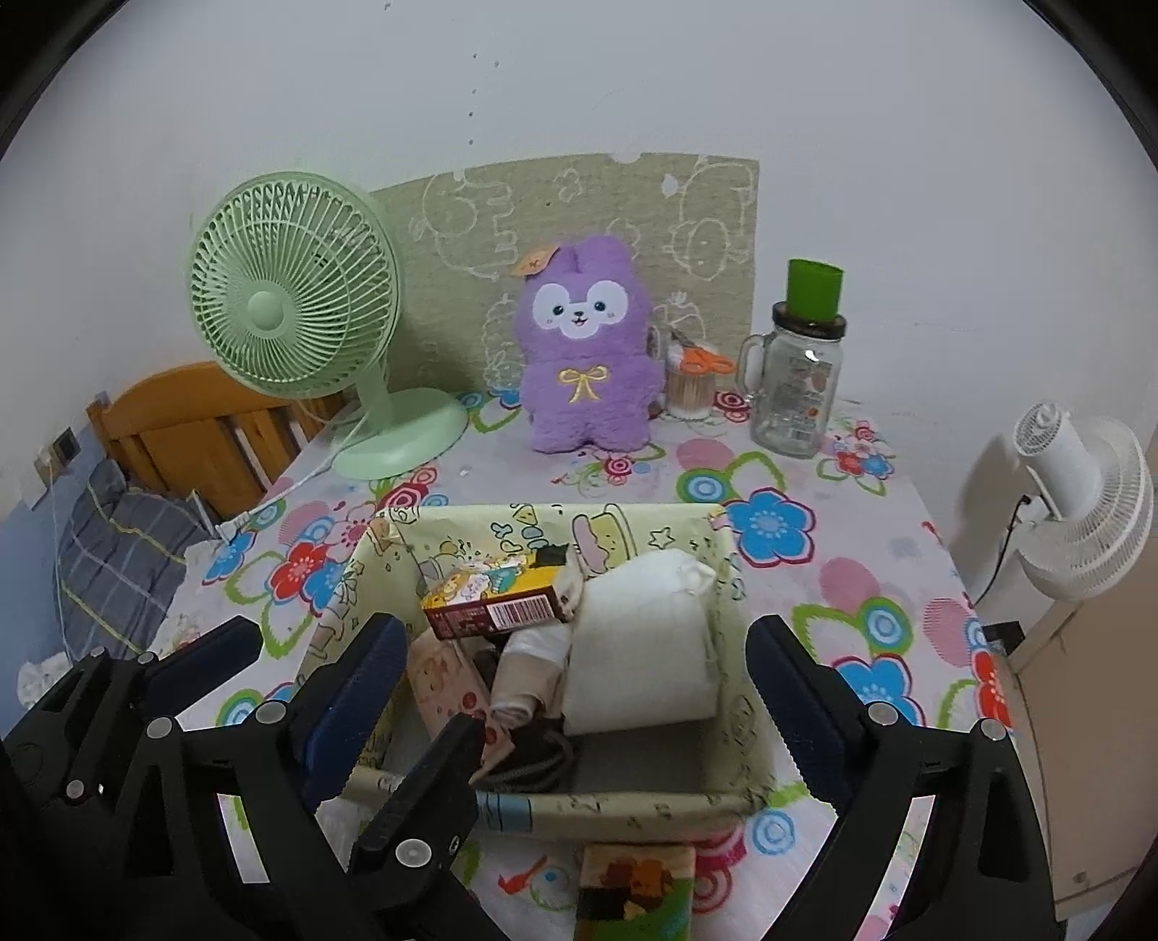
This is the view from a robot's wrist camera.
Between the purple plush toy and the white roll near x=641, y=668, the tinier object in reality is the white roll.
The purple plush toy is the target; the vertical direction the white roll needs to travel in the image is up.
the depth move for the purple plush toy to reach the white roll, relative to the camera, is closer
